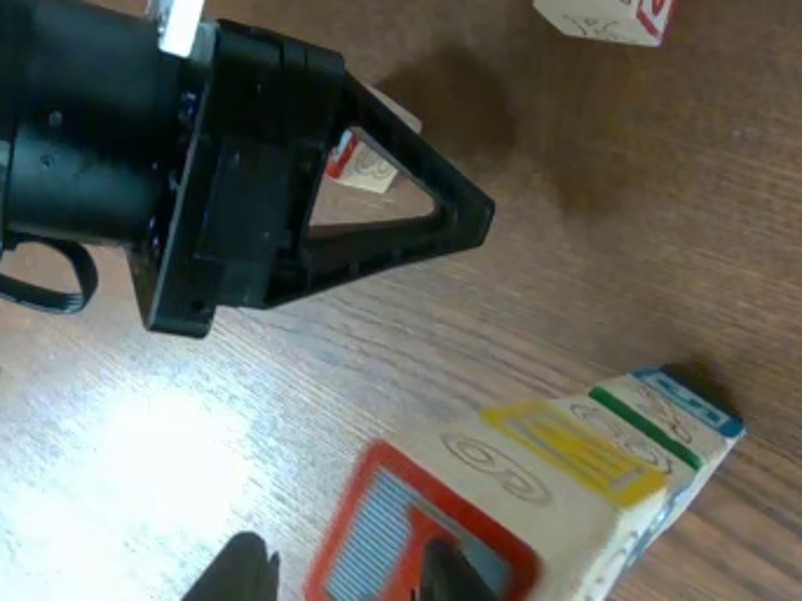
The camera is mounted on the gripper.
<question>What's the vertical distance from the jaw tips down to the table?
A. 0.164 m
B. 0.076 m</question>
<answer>A.</answer>
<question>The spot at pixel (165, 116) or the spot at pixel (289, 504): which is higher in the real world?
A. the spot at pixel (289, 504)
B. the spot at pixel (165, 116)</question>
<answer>B.</answer>
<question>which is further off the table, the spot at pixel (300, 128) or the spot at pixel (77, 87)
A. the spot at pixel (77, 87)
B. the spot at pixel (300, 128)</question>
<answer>A.</answer>
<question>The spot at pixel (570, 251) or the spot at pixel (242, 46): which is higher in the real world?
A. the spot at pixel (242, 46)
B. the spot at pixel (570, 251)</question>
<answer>A.</answer>
